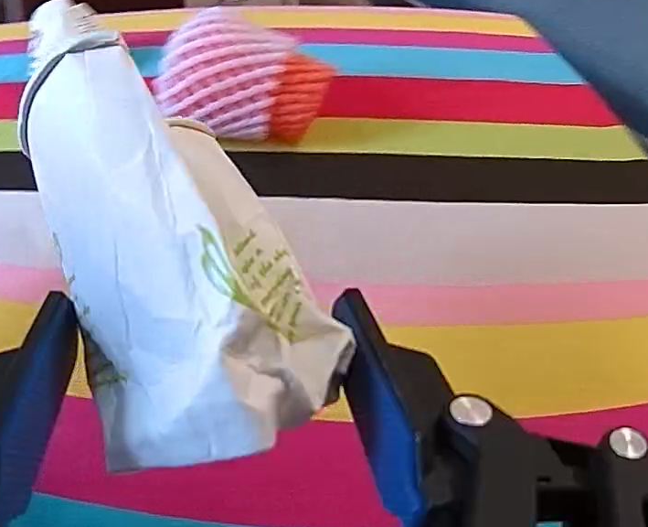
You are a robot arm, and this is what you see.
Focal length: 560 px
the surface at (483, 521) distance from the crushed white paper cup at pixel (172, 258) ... 0.060 metres.
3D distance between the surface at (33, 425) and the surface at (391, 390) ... 0.057 metres.
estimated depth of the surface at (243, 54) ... 0.290 metres.
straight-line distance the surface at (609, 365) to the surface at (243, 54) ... 0.242 metres.
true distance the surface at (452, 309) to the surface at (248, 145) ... 0.162 metres.
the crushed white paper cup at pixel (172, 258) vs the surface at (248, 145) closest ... The crushed white paper cup at pixel (172, 258).
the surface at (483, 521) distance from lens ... 0.061 metres.
